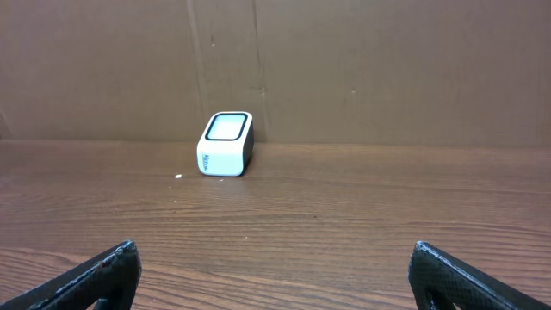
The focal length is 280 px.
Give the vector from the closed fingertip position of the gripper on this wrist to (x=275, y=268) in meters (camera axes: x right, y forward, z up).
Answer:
(0.004, 0.232, -0.099)

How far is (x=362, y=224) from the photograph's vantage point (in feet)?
1.260

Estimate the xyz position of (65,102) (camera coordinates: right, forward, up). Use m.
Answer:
(-0.561, 0.749, 0.138)

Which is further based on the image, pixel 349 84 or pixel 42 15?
pixel 42 15

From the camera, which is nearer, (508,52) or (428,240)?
(428,240)

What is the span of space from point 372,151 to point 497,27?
303 mm

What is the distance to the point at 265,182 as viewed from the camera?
19.78 inches

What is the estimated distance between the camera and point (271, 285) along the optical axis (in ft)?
0.999

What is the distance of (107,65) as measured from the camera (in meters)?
0.679

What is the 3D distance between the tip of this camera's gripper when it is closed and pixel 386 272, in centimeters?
26.8

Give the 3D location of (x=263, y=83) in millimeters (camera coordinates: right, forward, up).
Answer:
(-20, 615, 156)

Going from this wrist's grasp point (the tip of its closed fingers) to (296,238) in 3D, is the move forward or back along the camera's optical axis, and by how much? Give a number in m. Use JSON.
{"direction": "forward", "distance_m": 0.274}

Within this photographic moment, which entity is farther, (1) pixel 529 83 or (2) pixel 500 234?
(1) pixel 529 83

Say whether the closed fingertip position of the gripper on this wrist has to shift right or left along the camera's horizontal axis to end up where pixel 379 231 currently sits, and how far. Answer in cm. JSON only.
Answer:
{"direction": "right", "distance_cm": 14.1}

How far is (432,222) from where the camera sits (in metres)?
0.377

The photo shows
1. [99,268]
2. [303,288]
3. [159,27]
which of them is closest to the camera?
[99,268]

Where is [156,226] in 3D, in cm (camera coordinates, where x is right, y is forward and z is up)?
(-17.2, 40.9, -10.7)

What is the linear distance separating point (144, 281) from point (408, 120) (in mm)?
550

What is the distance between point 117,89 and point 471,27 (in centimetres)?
77.7

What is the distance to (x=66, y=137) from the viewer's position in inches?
31.38

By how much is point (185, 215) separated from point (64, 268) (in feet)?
0.524

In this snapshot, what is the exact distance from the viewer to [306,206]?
43.0 centimetres

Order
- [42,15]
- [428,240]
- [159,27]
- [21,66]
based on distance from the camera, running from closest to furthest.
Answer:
1. [428,240]
2. [159,27]
3. [42,15]
4. [21,66]

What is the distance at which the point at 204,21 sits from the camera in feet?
1.927

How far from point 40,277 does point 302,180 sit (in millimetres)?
388

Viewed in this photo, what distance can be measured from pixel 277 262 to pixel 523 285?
10.09 inches

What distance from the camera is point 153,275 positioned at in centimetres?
32.7
